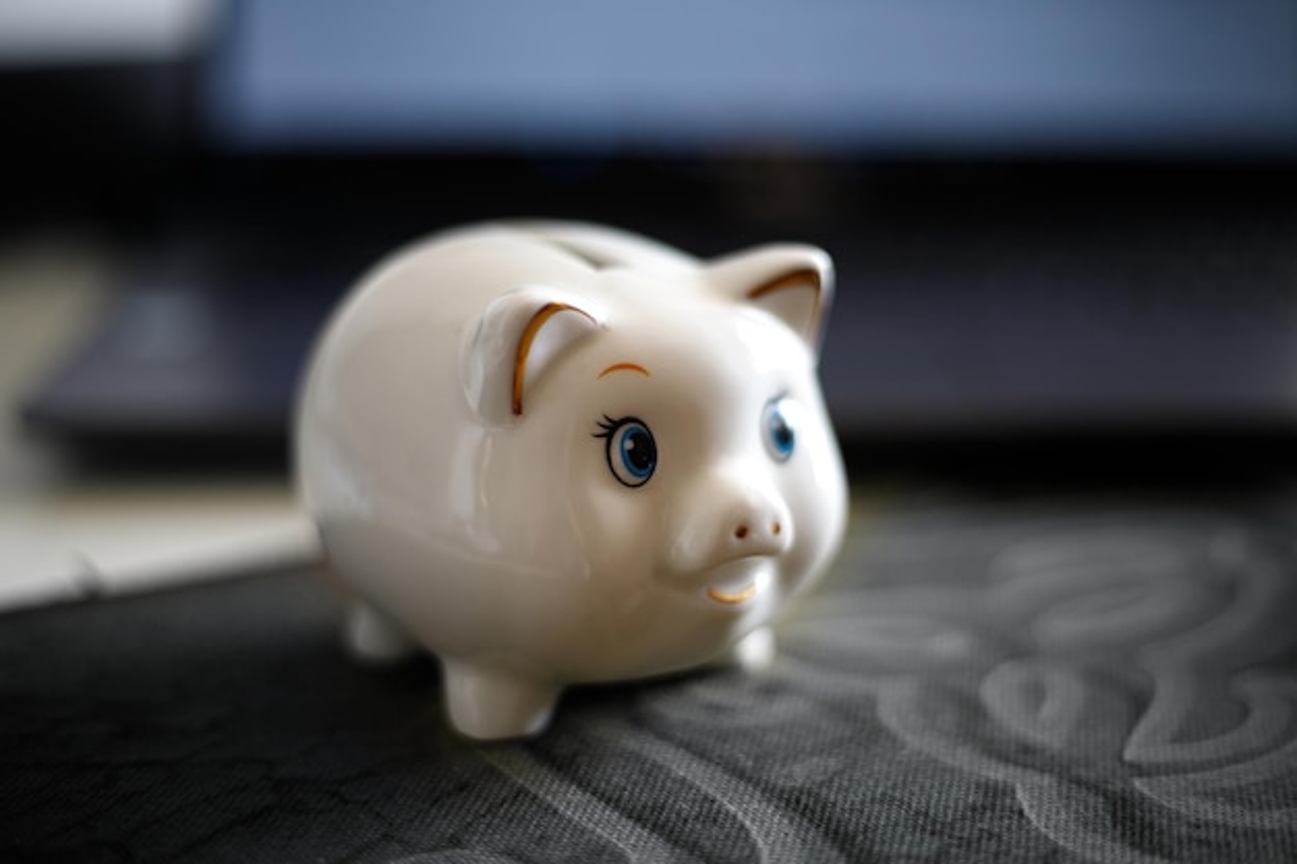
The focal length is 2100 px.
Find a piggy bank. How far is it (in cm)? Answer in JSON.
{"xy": [570, 458], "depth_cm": 36.4}
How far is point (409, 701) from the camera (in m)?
0.406
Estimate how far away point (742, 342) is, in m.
0.377
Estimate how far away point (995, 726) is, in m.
0.396
